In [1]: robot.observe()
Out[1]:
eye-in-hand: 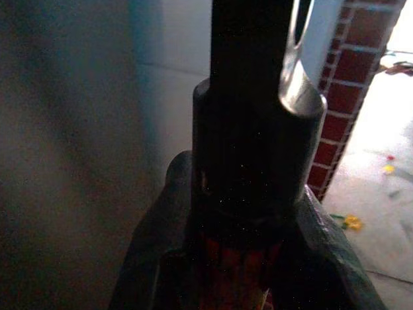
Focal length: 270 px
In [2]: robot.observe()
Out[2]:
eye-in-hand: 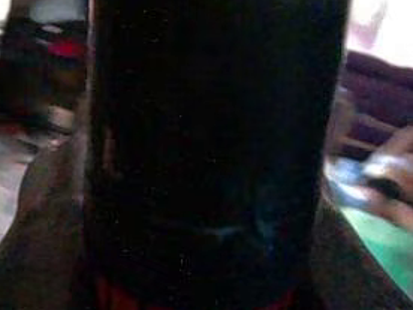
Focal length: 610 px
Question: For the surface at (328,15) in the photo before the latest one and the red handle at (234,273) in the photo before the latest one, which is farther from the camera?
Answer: The surface at (328,15) in the photo before the latest one is further.

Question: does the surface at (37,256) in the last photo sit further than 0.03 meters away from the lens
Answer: yes

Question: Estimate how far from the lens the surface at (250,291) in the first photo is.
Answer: Estimated at 0.072 meters.

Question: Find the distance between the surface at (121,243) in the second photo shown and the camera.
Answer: About 0.058 meters from the camera.

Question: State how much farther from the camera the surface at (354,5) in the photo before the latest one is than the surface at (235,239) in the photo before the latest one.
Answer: Close to 0.276 meters.

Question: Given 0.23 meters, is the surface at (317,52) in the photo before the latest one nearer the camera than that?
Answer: no

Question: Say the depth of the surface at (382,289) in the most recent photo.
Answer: It's 0.065 meters away.

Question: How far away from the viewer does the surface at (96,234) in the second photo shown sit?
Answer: Depth: 0.060 meters.

